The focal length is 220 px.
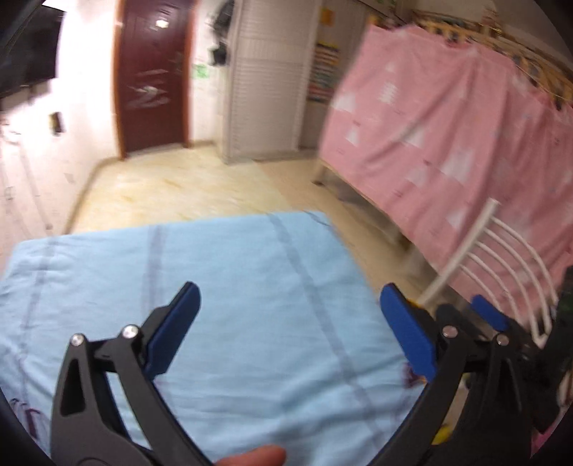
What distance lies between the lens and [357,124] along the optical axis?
55.68 inches

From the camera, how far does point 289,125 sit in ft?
6.857

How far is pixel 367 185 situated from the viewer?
1447 mm

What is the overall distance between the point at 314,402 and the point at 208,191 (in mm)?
1722

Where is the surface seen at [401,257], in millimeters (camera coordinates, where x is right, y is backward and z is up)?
(796, -1415, -216)

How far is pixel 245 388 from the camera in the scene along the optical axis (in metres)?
0.141

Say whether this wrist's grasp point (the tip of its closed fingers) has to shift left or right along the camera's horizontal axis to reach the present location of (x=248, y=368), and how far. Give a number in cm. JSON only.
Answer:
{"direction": "left", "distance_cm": 3.4}

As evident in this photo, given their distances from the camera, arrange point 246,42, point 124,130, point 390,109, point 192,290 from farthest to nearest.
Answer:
point 124,130 > point 246,42 > point 390,109 > point 192,290

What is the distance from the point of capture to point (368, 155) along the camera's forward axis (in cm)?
139.7

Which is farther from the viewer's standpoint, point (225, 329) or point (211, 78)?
point (211, 78)

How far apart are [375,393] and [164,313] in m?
0.182

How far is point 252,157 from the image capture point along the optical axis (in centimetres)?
214.5

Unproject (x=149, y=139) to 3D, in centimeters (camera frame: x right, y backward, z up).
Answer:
(-159.7, -200.7, 98.6)

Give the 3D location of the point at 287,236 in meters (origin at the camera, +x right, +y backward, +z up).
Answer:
(-0.003, -0.286, -0.013)

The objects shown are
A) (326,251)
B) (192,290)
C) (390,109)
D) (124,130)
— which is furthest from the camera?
(124,130)

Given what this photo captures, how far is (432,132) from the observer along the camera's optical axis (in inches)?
39.89

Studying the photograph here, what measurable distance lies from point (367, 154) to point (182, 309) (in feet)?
5.050

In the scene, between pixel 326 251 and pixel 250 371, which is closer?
pixel 250 371

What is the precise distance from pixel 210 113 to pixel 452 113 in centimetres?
231.8

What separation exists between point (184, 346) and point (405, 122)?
1.480 m

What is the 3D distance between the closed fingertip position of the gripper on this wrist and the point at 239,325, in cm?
9.3

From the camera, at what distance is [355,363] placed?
16.8 cm

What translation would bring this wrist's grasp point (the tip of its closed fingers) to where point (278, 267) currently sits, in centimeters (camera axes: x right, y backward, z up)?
(-1.2, -11.6, -1.2)

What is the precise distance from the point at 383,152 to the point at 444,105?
53.5cm

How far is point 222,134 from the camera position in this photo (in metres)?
1.923

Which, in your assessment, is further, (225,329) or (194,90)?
(194,90)

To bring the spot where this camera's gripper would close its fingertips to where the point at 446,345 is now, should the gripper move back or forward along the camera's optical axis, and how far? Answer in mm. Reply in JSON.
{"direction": "back", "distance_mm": 74}
